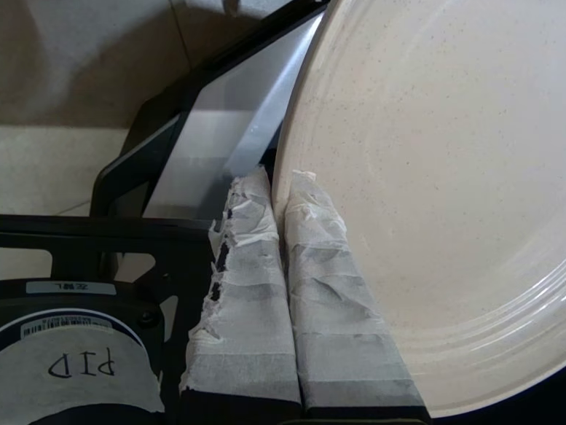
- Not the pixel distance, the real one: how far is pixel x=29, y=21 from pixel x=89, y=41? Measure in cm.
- 7.3 cm
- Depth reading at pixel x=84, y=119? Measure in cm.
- 61.9 cm
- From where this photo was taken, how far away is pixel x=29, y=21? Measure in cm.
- 54.6 cm
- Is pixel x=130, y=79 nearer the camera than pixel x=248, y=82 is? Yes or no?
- No
